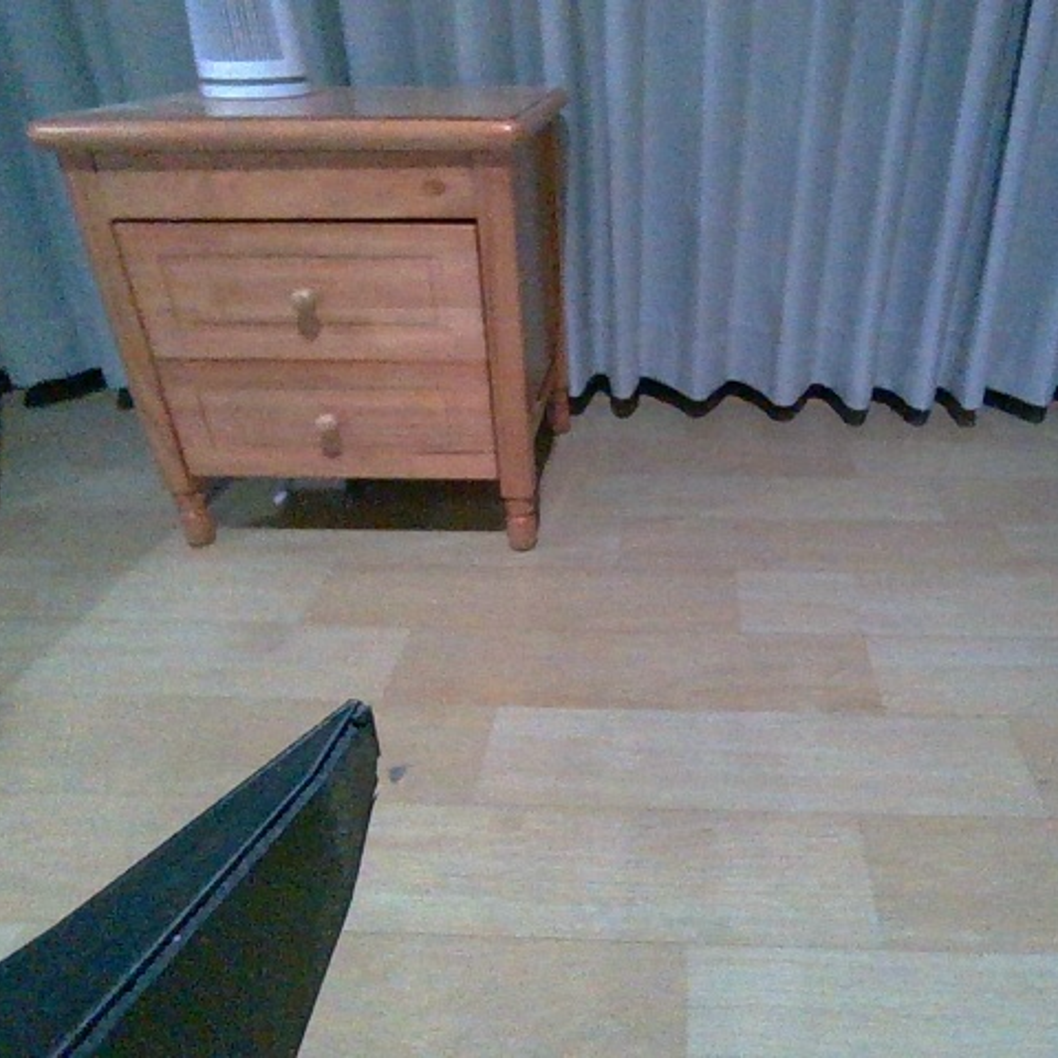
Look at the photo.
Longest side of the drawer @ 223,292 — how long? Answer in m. 0.366 m
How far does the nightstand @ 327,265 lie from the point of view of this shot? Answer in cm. 89.9 cm
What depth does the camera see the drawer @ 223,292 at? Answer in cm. 91.2 cm
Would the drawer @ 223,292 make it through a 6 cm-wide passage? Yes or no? no
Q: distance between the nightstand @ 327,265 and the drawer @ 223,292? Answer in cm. 11.7 cm
